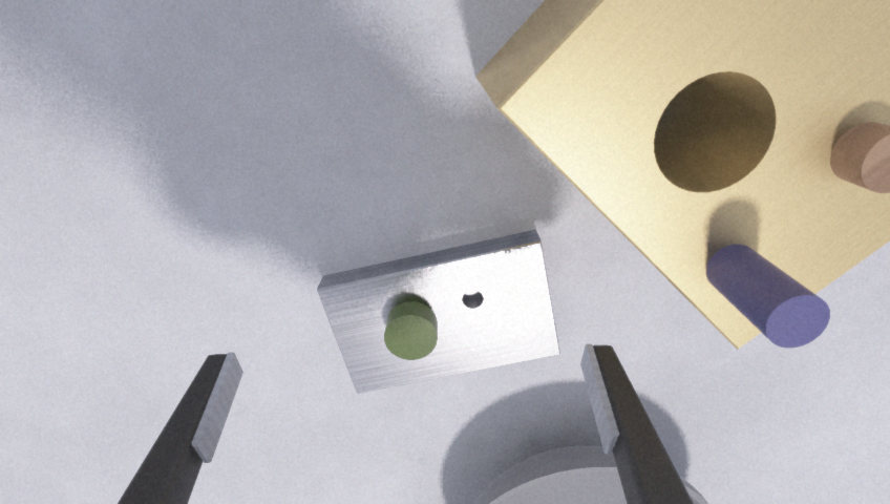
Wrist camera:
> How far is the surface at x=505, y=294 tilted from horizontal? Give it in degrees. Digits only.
0
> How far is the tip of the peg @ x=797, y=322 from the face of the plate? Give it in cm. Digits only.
2.1
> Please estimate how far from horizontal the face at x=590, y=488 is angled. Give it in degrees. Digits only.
0
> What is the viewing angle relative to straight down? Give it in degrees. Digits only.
24
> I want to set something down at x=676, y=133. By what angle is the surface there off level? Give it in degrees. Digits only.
90
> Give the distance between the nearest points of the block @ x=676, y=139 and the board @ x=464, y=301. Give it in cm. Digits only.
2.0
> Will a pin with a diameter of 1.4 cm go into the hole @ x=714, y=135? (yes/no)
yes
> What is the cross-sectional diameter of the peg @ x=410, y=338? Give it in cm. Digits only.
1.7
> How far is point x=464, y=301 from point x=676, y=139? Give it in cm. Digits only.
8.1
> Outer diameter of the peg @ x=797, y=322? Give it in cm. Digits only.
1.0
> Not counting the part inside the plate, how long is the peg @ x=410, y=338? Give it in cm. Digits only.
0.8
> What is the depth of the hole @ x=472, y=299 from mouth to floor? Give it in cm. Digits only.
0.6
